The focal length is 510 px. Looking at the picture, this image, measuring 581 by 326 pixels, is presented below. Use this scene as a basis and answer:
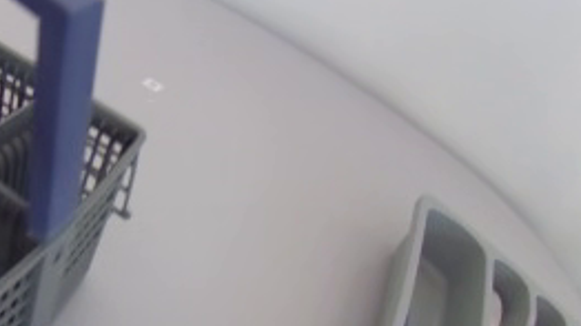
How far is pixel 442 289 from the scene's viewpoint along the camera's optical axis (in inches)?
18.12

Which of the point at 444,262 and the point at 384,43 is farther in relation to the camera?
the point at 384,43

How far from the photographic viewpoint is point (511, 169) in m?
0.70

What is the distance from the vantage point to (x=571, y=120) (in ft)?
2.10

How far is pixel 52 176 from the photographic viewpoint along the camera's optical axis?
0.15 m

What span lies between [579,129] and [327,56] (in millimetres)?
383

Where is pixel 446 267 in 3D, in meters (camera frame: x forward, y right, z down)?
(0.466, 0.154, 0.095)

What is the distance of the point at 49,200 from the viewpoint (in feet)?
0.51

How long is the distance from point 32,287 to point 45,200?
48 mm

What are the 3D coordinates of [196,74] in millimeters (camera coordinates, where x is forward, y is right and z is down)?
(522, -97, -95)

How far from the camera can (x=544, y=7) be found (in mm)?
584

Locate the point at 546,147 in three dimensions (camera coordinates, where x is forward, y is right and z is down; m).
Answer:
(0.671, 0.378, -0.032)

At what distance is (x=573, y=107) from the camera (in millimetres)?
631

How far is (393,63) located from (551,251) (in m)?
0.40

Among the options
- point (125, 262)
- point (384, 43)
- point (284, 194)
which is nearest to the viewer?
point (125, 262)

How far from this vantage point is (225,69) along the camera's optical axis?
55.7 centimetres

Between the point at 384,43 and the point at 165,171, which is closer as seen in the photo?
the point at 165,171

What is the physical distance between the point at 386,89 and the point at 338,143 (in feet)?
0.62

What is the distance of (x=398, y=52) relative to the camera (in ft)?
2.21

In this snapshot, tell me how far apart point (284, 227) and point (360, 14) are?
14.54 inches

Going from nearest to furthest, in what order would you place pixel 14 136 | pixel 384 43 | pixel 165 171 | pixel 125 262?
1. pixel 14 136
2. pixel 125 262
3. pixel 165 171
4. pixel 384 43

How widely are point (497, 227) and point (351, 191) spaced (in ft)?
0.83

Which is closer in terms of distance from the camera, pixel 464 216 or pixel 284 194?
pixel 284 194
